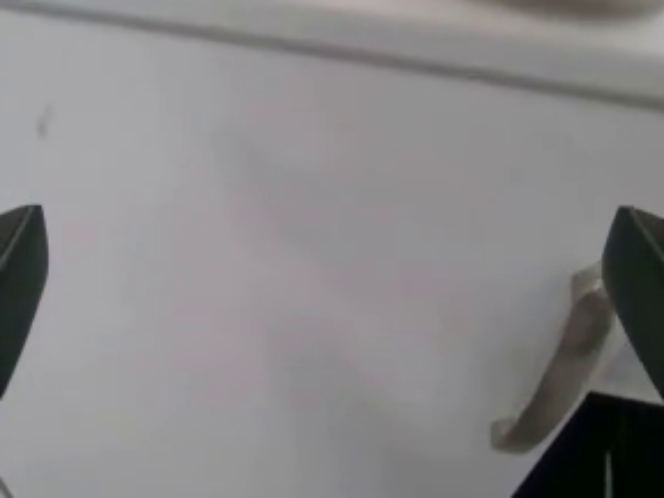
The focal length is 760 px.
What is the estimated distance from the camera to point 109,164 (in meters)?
0.22

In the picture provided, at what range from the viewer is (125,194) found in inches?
8.85

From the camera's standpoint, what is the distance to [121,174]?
218mm

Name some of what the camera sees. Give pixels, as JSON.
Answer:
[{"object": "curved handle", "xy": [556, 367]}]

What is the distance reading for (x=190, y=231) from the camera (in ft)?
0.77

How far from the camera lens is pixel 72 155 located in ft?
0.70
